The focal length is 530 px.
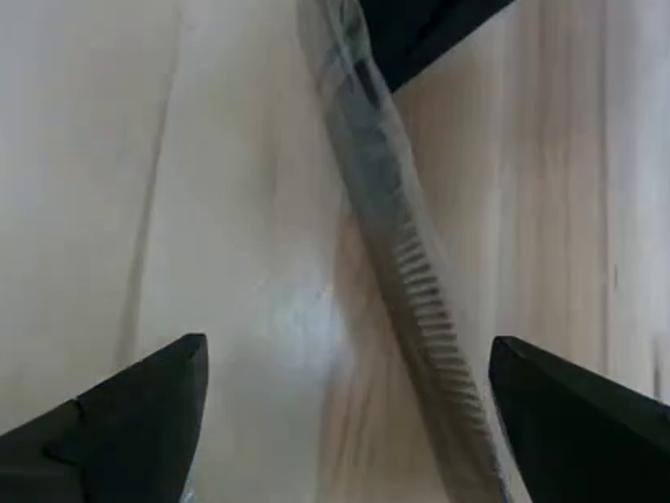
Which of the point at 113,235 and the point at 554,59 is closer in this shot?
the point at 113,235

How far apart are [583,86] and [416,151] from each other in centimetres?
5.7

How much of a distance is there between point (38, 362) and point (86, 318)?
1.3 cm

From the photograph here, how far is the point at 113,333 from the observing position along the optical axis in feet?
0.36

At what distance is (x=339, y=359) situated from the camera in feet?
0.40

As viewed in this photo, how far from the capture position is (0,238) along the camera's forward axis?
4.19 inches

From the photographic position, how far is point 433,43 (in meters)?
0.12

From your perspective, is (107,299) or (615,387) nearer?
(615,387)

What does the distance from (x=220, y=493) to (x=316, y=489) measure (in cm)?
2.1

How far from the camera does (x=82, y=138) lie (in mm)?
115

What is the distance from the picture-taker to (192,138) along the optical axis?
0.12 m

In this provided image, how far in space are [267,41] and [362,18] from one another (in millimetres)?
25

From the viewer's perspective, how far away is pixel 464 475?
0.13m

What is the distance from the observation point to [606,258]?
148 mm

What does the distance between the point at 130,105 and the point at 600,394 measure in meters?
0.11

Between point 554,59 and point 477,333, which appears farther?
point 554,59

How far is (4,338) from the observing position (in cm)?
10.4

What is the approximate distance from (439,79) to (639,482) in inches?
4.18

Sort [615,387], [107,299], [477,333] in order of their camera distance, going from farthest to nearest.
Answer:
[477,333], [107,299], [615,387]

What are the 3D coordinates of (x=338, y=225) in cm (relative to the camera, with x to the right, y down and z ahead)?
(0.1, -0.6, 12.8)

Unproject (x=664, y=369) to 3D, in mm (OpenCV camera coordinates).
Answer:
(88, 32, 147)

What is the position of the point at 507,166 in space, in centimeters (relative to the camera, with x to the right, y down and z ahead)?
(4.5, -2.2, 14.4)

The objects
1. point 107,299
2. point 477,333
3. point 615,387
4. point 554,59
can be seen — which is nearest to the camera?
point 615,387
